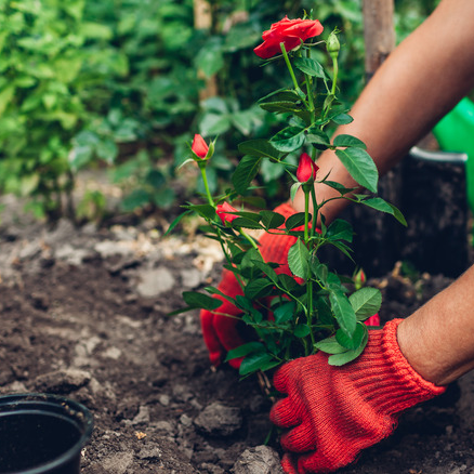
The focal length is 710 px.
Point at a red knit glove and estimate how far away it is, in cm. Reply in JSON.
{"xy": [232, 327], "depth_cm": 84.4}
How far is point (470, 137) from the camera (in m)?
1.20
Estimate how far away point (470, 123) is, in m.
1.18
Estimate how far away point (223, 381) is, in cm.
90.0
